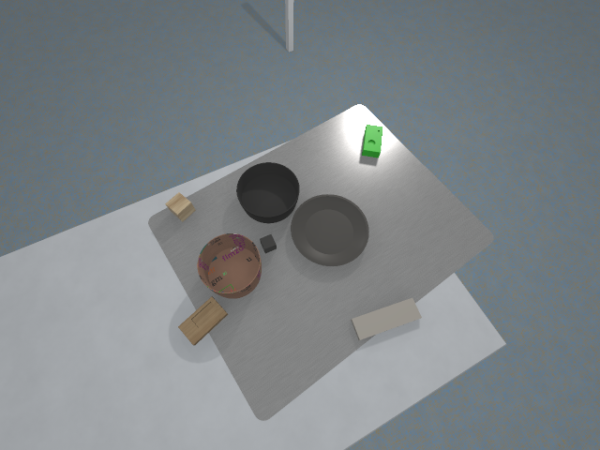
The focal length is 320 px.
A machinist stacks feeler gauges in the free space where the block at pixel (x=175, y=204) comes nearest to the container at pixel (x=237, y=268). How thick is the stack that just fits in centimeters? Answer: 9.3
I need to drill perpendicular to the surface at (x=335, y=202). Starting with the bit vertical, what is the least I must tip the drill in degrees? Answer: 29
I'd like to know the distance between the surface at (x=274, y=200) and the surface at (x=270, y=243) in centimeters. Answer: 9.7
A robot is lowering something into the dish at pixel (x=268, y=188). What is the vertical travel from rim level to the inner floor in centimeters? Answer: 3.3
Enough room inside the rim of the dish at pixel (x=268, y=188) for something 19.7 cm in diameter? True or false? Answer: false
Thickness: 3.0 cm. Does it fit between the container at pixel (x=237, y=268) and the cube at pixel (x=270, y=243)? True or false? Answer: false
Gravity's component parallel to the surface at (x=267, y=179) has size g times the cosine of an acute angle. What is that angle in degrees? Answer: 89
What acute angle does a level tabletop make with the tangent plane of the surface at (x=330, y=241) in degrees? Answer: 0
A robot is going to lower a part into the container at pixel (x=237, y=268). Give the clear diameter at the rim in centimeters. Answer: 9.6
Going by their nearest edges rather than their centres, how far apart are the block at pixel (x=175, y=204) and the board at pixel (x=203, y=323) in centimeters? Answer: 15.7
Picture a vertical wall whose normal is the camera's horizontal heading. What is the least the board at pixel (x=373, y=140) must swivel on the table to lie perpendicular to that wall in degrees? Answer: 7
